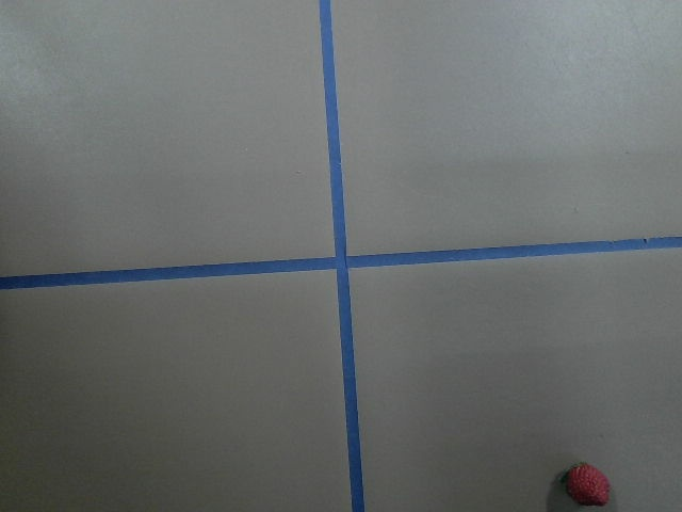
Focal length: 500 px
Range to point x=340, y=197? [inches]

16.5 inches

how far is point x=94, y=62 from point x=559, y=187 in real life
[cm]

41.3 centimeters

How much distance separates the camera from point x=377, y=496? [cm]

39.8 centimeters

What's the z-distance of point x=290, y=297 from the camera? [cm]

40.9 centimeters

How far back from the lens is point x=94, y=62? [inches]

16.5 inches

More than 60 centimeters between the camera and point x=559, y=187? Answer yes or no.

No

